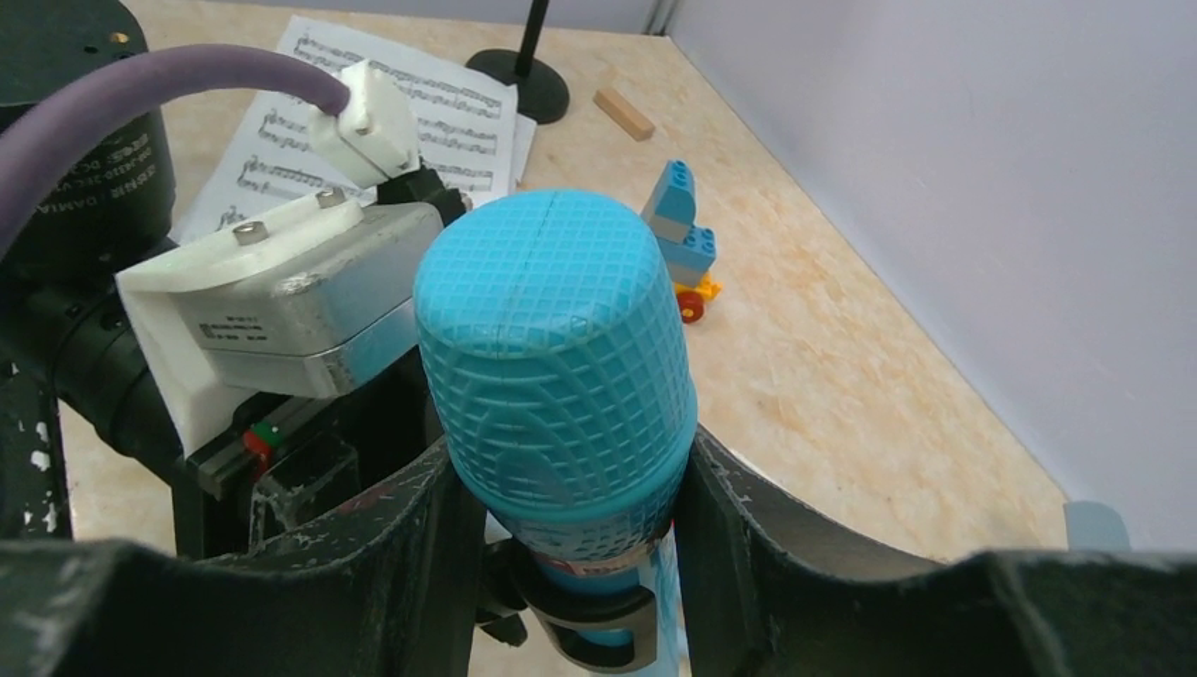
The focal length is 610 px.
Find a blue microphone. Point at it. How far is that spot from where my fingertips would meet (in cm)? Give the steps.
Where the fingertips would meet: pixel (582, 427), depth: about 14.9 cm
Blue microphone: pixel (558, 367), depth: about 8.1 cm
Ahead = object depth - fingertip depth = 8.1 - 14.9 = -6.8 cm
Right of the fingertips: about -0.1 cm
Down from the fingertips: about -1.7 cm
Distance = sqrt(ahead^2 + right^2 + down^2) = sqrt((-6.8)^2 + (-0.1)^2 + (-1.7)^2) = 7.0 cm
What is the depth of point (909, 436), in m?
0.54
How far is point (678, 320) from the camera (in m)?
0.10
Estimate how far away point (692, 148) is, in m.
0.70
